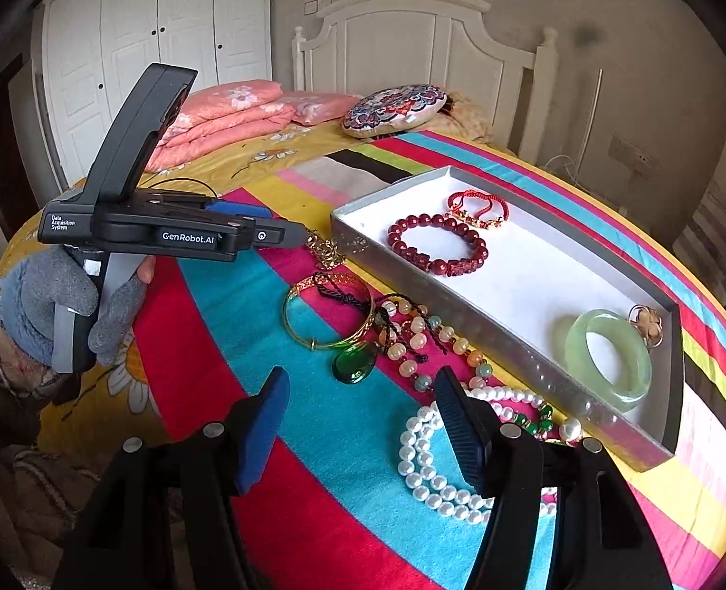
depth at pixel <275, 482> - 0.114 m
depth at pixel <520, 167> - 0.406 m
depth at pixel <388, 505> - 0.108 m
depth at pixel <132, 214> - 0.102 m
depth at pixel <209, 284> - 0.206 m
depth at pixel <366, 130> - 0.845 m
